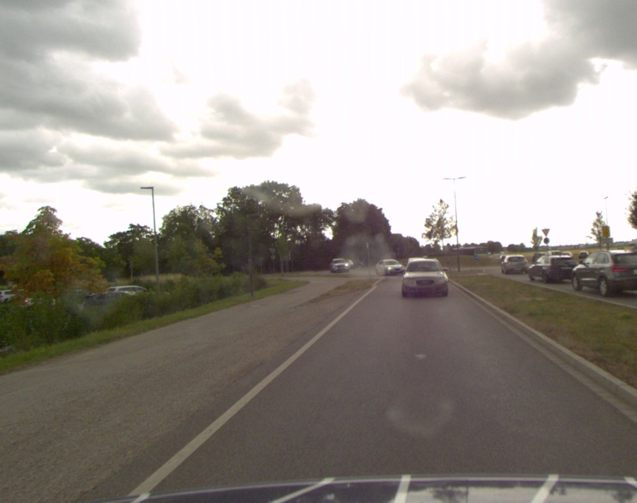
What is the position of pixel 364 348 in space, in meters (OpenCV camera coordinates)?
(0.89, 1.79, 7.95)

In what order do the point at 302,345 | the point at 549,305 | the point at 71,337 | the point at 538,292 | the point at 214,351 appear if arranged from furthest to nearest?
1. the point at 71,337
2. the point at 538,292
3. the point at 549,305
4. the point at 214,351
5. the point at 302,345

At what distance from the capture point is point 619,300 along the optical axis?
1231 centimetres

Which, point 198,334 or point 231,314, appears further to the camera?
point 231,314

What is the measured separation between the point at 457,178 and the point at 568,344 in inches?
1251

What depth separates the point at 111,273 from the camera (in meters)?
56.5

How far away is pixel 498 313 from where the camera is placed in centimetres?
1055

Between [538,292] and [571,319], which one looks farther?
[538,292]

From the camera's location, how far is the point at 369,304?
15.3 m

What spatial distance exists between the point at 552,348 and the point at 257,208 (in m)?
72.4

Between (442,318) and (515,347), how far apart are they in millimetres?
3626

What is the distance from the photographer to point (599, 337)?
6.96 metres

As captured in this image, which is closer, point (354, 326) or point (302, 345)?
point (302, 345)

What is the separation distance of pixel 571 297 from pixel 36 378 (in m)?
13.8

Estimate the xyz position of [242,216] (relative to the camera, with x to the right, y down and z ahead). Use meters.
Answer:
(-12.07, -5.95, 78.75)

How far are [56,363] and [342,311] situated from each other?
6.89 meters

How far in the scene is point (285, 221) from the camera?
82.0 metres

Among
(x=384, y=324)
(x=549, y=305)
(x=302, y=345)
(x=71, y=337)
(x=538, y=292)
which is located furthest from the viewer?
(x=71, y=337)

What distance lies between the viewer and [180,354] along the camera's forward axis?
9.72 meters

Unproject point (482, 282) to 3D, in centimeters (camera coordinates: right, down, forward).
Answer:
(907, 169, 2257)

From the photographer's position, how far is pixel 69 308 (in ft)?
52.5

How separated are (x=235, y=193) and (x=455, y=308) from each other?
70.4m

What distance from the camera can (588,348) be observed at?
6133 millimetres
